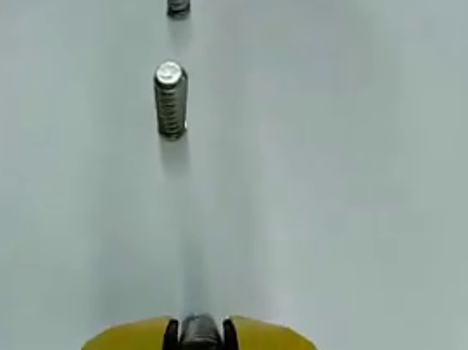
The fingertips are 5 centimeters off the work surface.
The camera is 19 centimeters above the work surface.
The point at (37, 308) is 0 centimeters above the work surface.
